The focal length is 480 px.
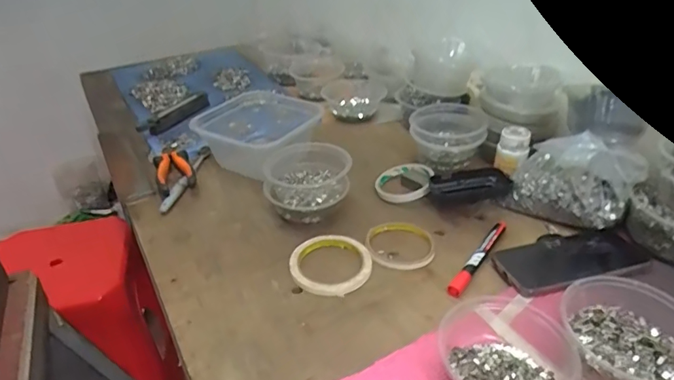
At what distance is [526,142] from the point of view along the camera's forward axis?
678 millimetres

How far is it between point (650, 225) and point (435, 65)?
41.9 cm

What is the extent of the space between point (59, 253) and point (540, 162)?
0.917 meters

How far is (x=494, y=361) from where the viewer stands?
0.434m

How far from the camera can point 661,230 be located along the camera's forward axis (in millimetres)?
539

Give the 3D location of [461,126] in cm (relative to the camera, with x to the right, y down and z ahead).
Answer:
(20.7, -10.5, 80.0)

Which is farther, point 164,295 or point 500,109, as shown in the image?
point 500,109

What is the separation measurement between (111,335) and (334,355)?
0.684 meters

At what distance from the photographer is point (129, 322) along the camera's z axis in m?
0.976

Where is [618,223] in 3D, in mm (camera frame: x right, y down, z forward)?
(349, 41, 594)

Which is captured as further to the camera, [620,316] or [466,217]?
[466,217]

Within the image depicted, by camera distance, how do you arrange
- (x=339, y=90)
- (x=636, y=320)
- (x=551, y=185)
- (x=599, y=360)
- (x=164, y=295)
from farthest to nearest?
(x=339, y=90) > (x=551, y=185) > (x=164, y=295) > (x=636, y=320) > (x=599, y=360)

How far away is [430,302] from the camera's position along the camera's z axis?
53.1 cm

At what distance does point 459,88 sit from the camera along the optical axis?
829 mm

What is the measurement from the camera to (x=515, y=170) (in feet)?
2.265

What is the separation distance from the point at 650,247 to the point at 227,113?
64.0 cm

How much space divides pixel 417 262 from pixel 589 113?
29.1 centimetres

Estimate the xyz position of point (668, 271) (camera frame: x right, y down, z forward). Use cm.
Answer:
(37.7, 9.3, 54.7)

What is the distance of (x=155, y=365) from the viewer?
105.3 centimetres

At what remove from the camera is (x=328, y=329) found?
50.1 cm

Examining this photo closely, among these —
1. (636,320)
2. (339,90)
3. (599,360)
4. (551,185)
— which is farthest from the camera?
(339,90)

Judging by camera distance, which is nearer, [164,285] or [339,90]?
[164,285]

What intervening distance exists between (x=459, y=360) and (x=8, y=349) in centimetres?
49.9
